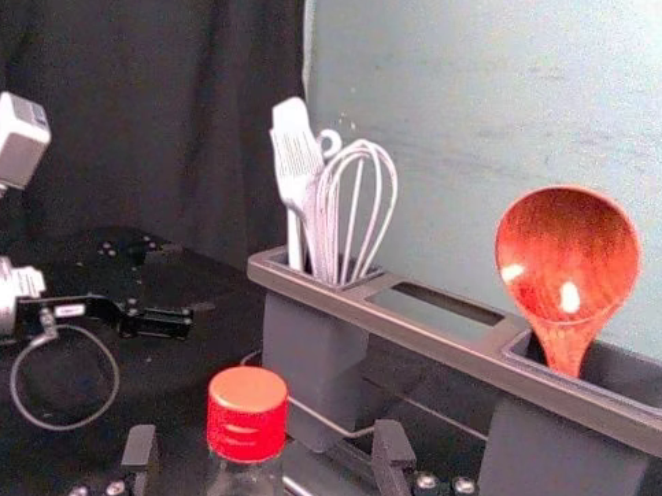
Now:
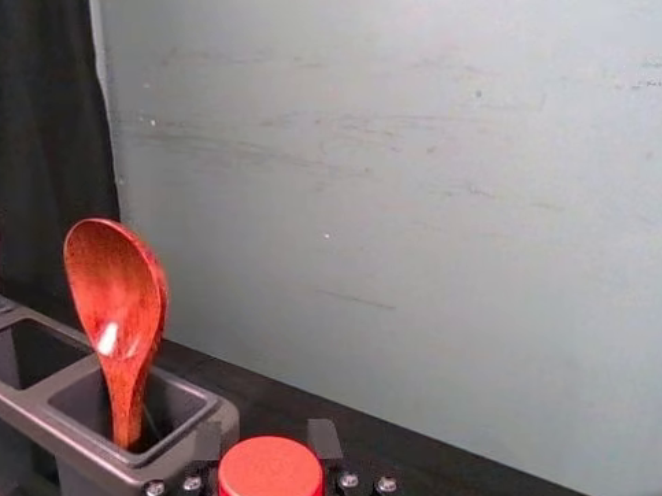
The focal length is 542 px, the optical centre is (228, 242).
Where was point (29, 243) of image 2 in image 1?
[214, 233]
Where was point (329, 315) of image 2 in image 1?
hidden
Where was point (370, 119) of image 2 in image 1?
[615, 135]
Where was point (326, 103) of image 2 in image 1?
[563, 116]
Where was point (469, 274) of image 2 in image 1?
out of view
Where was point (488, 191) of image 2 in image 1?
out of view
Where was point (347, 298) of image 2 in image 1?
hidden
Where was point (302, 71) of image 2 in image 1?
[538, 83]
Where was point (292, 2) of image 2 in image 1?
[538, 12]
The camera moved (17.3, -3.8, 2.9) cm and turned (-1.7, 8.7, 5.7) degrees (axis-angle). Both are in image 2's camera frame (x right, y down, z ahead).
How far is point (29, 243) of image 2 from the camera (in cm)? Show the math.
Same point in image 1: (214, 233)
Lens distortion: small
With the camera's turn undone = (214, 233) rotated by (1.7, -8.7, -5.7) degrees = (129, 222)
Shift in x = 129 - 29 = 100 px
Pixels from centre = 129 - 228 = -99 px
Depth = (focal length × move right - pixels from centre × move ahead) / shift = (542 × 17.3 - (-99) × 2.9) / 100 = (9376.6 - (-287.1)) / 100 = 9663.7 / 100 = 96.6 cm
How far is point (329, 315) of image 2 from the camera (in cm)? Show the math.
Same point in image 1: hidden, so can't triangulate
Depth by eye ≈ 81.5 cm
